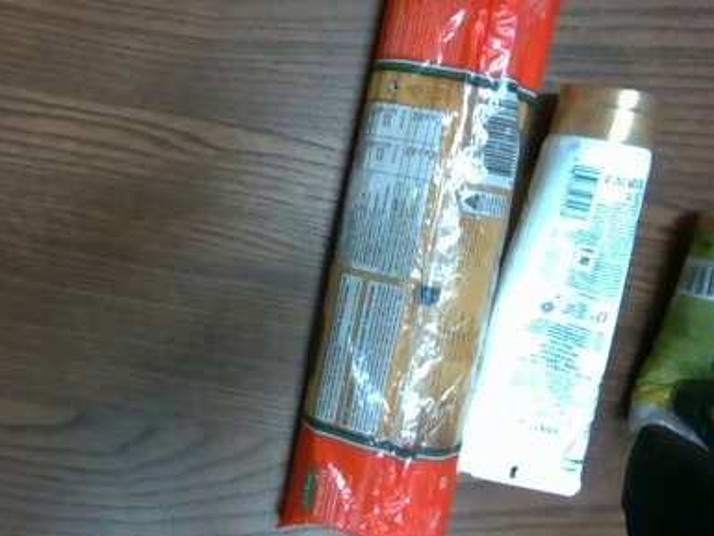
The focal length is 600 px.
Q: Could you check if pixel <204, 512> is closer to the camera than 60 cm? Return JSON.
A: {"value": true}
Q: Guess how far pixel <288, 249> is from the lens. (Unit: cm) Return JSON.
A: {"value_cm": 31.8}
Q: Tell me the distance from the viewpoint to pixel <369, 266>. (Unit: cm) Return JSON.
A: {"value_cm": 29.4}
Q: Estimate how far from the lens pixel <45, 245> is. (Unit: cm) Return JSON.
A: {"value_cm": 29.8}
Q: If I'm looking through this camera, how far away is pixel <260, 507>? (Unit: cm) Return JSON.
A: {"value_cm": 33.4}
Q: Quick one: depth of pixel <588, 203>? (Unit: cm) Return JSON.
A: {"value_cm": 29.6}
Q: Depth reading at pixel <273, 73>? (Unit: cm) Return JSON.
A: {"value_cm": 30.5}
